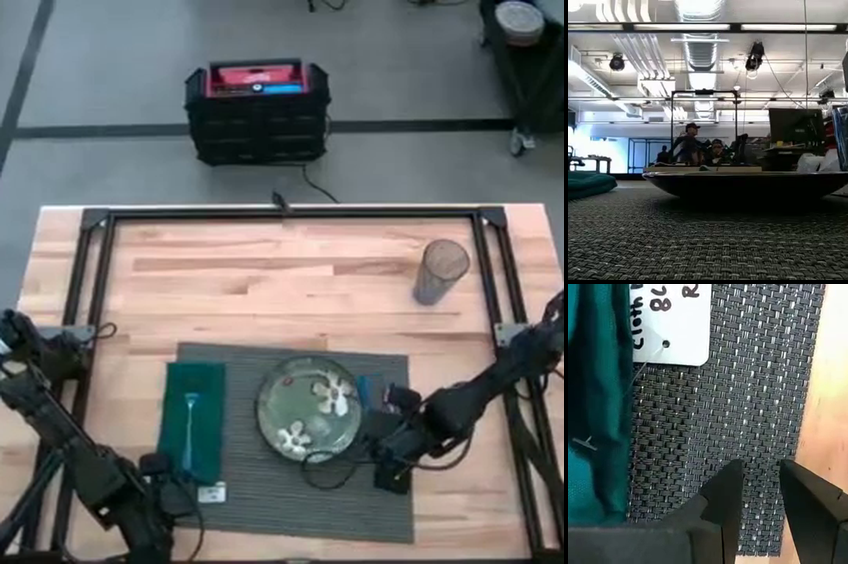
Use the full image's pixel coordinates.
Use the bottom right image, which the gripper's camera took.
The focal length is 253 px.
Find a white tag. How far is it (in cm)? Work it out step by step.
Pixel: (671, 323)
Opposite edges: (630, 324), (709, 325)
Apparent size = √((709 − 630)² + (325 − 324)²) = 79 px
Real size ≈ 3.2 cm
Distance from the camera = focal length × real size / apparent size = 253 × 3.2 / 79 = 10.2 cm
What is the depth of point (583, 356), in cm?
9.2
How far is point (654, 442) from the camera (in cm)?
10.9
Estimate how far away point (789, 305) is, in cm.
11.3
